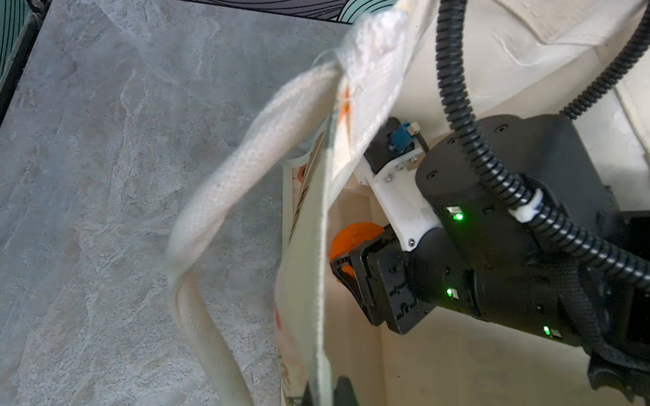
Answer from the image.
distance between the spot at pixel (3, 366) and the spot at pixel (226, 316) (cm): 18.7
lens-to-spot at pixel (534, 282) distance (cm): 16.6
distance camera to the spot at pixel (3, 366) (cm): 28.8
the spot at pixel (42, 153) depth value (cm): 36.7
the spot at pixel (8, 377) depth from viewpoint (cm): 28.6
the spot at pixel (301, 93) depth value (cm): 9.1
